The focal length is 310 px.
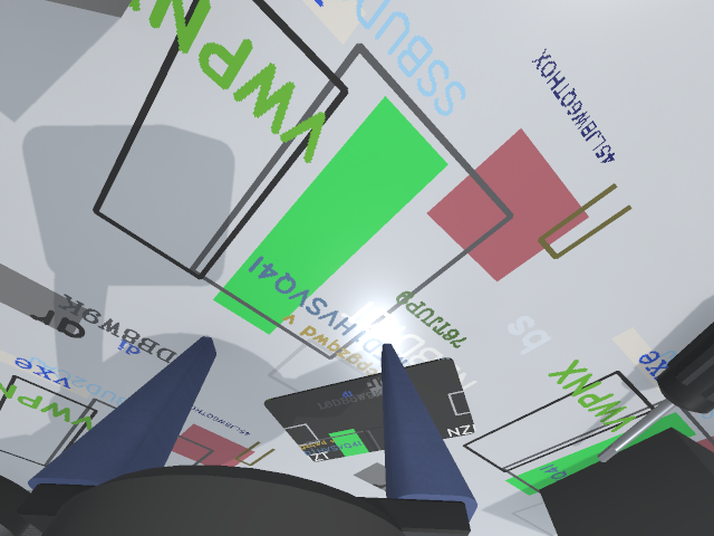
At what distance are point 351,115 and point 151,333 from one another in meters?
0.110

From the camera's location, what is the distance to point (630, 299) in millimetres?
107

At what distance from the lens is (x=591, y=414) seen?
5.52 inches

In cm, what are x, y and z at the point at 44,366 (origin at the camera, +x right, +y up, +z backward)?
(-13.3, -4.2, -13.4)

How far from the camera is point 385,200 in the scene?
9.1cm

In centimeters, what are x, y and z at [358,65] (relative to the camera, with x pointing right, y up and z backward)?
(0.0, 4.8, -7.4)

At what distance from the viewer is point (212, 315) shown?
0.116 metres

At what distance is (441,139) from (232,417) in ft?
0.485

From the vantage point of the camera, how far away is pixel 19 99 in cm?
8.0

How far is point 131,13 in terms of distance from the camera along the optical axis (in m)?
0.070

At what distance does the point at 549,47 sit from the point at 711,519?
0.180 m

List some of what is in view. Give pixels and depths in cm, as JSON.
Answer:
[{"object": "card", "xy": [358, 411], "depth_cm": 14.2}, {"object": "block", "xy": [638, 491], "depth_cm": 14.2}, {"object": "screwdriver", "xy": [678, 388], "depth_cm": 11.3}]

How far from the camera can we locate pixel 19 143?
3.37 inches

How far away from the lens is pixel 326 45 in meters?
0.072
